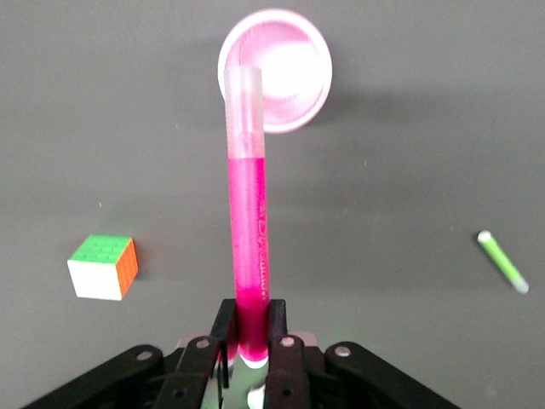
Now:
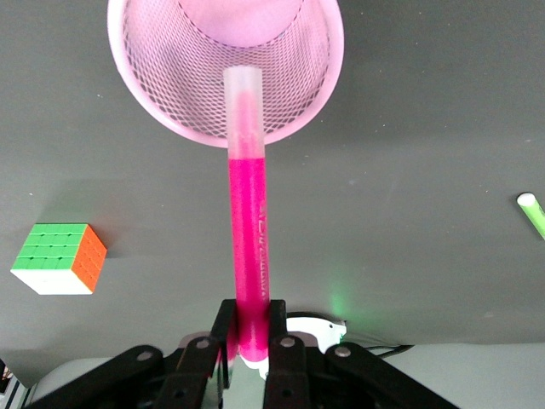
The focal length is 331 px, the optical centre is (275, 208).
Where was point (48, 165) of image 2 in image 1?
[122, 179]
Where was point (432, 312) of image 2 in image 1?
[431, 382]
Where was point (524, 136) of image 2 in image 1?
[468, 178]
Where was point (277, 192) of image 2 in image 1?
[287, 217]
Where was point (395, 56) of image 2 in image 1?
[369, 112]
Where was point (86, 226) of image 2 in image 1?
[130, 239]
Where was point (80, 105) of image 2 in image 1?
[162, 132]
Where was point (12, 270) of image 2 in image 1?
[68, 261]
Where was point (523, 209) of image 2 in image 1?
[483, 246]
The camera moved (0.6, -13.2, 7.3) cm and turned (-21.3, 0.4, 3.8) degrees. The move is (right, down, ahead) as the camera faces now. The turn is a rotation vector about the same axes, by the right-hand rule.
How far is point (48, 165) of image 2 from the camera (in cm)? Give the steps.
In image 1: (122, 179)
Lens distortion: small
With the camera's turn undone = (122, 179) rotated by (21.3, -0.4, -3.8) degrees = (97, 56)
Parallax in y = 56 - 165 = -109 px
Pixels from centre = 56 - 208 = -152 px
Depth = (focal length * move down - pixels from centre * move ahead) / parallax = (331 * (-13.2) - (-152) * 7.3) / (-109) = (-4369.2 - (-1109.6)) / (-109) = -3259.6 / (-109) = 29.9 cm
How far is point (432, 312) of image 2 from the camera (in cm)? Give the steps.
In image 1: (431, 382)
Lens distortion: small
With the camera's turn undone = (431, 382) rotated by (21.3, -0.4, -3.8) degrees = (418, 236)
Parallax in y = 236 - 312 = -76 px
Pixels from centre = 236 - 208 = 28 px
Depth = (focal length * move down - pixels from centre * move ahead) / parallax = (331 * (-13.2) - 28 * 7.3) / (-76) = (-4369.2 - 204.4) / (-76) = -4573.6 / (-76) = 60.2 cm
